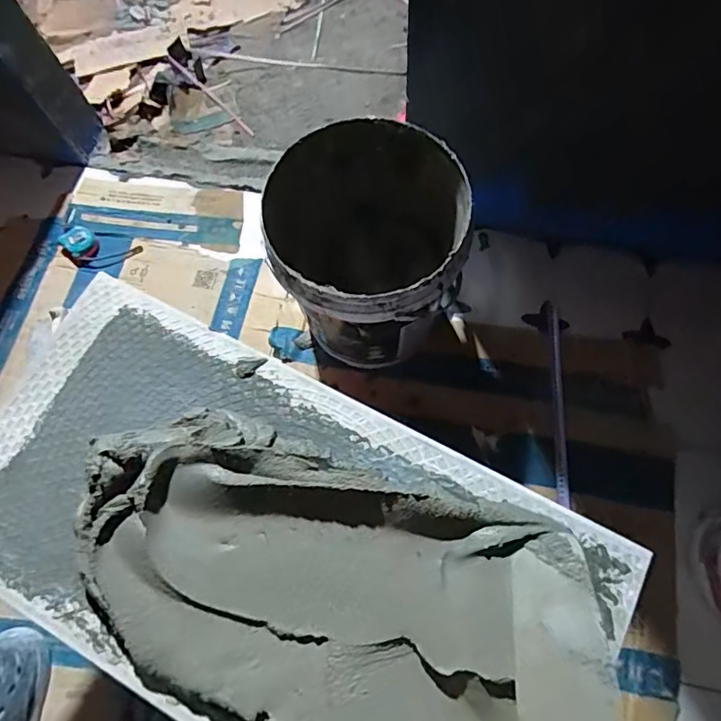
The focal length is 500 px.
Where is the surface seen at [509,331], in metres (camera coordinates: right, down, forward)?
(0.307, -0.060, 1.035)

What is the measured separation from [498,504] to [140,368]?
0.49 meters

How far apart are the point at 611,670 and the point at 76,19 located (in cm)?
195.0

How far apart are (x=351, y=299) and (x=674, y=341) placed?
76.5 centimetres

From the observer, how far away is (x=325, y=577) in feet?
1.91

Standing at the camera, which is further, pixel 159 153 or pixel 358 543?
pixel 159 153

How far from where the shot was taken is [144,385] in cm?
66.4

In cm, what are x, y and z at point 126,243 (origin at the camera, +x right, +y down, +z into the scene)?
(-53.4, -26.8, 115.0)

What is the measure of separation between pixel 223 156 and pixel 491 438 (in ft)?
2.96

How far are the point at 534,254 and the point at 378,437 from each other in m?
0.67

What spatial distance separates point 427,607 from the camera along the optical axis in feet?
1.83

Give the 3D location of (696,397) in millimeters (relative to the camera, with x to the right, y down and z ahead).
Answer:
(669, 74, 1002)

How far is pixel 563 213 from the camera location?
1.03 m

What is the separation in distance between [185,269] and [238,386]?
1.865 ft

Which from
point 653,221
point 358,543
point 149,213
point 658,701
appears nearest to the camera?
point 358,543

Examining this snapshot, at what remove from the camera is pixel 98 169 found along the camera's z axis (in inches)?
48.00

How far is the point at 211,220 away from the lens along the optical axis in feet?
3.78

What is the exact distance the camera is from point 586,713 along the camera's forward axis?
471 mm

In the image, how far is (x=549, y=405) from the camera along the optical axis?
37.76 inches

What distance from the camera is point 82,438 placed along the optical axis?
647 mm

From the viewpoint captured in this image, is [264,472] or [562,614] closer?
[562,614]

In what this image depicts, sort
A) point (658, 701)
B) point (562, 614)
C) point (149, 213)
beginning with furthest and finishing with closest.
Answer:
point (149, 213), point (658, 701), point (562, 614)

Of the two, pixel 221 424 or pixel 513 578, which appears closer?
pixel 513 578
